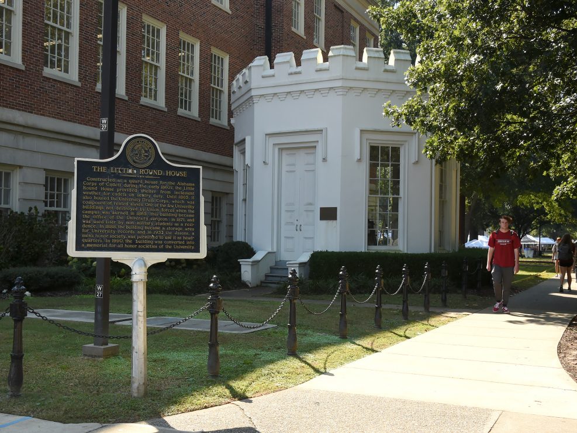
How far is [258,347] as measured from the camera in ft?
27.5

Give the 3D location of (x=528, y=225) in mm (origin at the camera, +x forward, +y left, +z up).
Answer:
(64630, -24671, -930)

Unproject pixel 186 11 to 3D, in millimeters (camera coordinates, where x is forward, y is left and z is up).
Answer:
(23165, 3739, 7510)

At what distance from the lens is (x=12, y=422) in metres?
5.20

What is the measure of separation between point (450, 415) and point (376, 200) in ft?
42.3

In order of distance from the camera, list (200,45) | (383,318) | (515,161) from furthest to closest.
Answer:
1. (200,45)
2. (515,161)
3. (383,318)

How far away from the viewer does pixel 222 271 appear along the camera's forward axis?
18880 millimetres

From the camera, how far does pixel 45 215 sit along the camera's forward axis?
56.3ft

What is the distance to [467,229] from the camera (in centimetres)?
4019

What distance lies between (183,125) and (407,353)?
16.5 meters

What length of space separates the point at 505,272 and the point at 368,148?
6386 millimetres

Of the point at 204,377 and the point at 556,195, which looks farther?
the point at 556,195

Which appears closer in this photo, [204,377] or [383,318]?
[204,377]

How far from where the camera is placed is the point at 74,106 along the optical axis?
60.7 feet

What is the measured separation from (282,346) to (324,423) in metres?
3.26

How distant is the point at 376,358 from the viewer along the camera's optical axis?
797cm

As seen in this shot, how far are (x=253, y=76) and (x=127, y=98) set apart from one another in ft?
14.2

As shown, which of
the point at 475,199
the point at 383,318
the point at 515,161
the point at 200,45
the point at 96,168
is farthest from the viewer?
the point at 475,199

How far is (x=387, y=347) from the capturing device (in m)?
8.83

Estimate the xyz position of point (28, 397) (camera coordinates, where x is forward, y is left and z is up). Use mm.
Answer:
(5924, 2444, -1694)

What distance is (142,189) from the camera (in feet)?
21.8

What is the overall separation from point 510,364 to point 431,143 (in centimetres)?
780

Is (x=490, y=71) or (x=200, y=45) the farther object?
(x=200, y=45)
